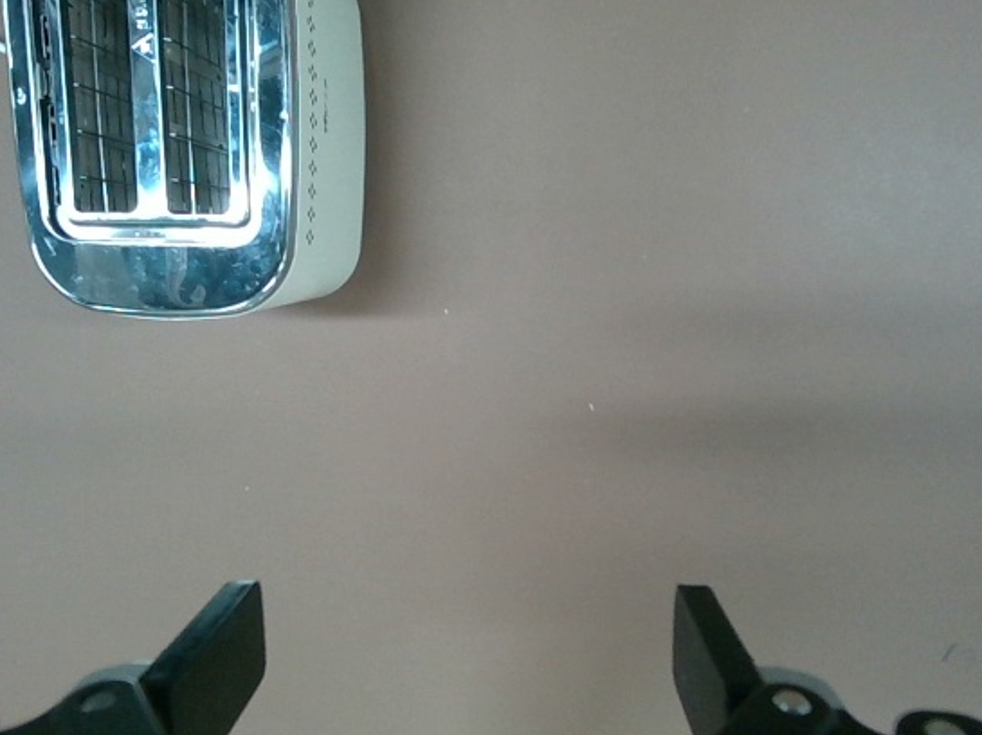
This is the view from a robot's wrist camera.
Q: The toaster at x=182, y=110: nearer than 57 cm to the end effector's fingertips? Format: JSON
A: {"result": true}
